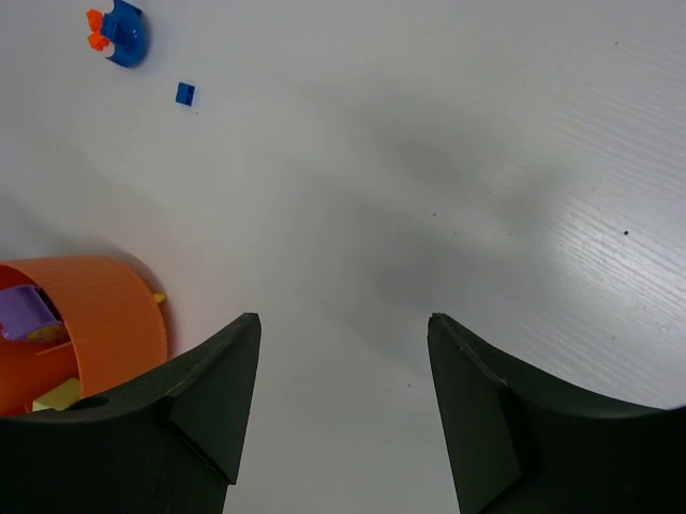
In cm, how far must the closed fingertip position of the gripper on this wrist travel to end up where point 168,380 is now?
7.1

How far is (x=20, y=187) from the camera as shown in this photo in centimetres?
42.3

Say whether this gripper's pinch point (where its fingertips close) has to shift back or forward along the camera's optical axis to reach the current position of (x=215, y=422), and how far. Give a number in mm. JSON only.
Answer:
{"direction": "back", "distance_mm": 50}

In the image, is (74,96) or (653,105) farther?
(74,96)

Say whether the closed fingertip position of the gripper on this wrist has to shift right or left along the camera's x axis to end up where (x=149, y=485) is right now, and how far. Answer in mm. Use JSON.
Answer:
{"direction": "left", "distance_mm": 30}

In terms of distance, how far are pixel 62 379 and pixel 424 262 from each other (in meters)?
0.278

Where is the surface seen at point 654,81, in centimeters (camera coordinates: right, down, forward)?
(15.8, -9.4, 21.7)

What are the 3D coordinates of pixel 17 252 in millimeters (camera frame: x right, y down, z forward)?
(-349, -10, 437)

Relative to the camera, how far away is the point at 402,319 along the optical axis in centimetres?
28.5

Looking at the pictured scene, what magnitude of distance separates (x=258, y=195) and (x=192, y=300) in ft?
0.362

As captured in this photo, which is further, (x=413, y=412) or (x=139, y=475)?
(x=413, y=412)

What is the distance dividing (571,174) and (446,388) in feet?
0.564

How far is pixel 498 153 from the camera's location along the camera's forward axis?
25.0 centimetres

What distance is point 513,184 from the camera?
0.816ft

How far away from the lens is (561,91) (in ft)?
0.768

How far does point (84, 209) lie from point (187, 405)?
0.386 m

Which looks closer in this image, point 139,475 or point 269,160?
point 139,475

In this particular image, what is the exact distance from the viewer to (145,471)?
0.065 meters

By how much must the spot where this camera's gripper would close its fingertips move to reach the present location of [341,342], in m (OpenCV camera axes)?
(-0.004, 0.036, 0.155)

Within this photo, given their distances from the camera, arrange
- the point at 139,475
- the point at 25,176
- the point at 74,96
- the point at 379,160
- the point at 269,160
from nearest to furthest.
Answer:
the point at 139,475 → the point at 379,160 → the point at 269,160 → the point at 74,96 → the point at 25,176

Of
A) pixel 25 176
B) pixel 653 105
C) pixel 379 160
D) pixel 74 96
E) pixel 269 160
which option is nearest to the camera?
pixel 653 105

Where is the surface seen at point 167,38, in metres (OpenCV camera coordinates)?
(-0.146, -0.179, 0.333)

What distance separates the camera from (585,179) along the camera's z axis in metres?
0.234

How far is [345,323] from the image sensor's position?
301mm

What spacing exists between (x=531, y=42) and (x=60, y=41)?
0.399 m

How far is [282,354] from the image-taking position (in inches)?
12.80

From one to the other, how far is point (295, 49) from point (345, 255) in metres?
0.148
